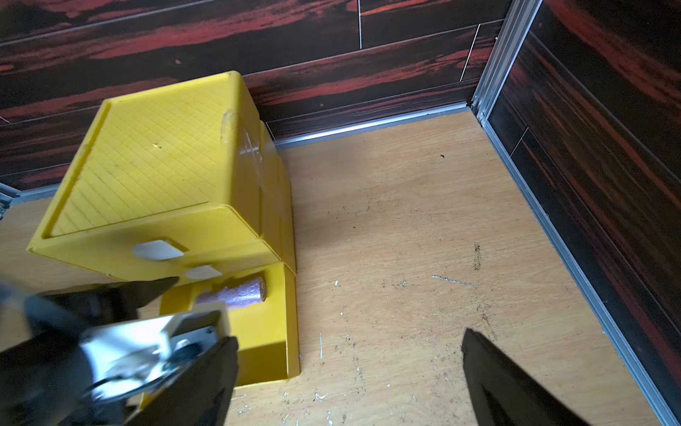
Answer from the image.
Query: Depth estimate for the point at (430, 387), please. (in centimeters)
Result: 31.8
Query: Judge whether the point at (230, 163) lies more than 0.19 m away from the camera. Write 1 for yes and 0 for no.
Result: 1
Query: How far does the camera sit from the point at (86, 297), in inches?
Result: 7.2
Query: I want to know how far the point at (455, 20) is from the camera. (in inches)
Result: 17.0
